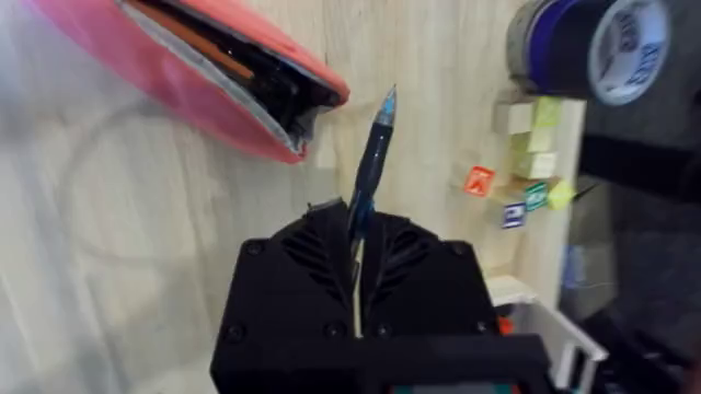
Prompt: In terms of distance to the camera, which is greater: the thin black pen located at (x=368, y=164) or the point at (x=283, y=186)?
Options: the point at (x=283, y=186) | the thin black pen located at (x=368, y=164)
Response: the point at (x=283, y=186)

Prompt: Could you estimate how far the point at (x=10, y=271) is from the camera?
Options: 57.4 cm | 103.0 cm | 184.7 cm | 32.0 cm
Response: 32.0 cm

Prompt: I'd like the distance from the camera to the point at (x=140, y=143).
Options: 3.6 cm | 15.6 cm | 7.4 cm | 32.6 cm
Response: 32.6 cm

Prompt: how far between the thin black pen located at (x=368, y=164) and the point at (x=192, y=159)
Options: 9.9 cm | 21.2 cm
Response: 21.2 cm

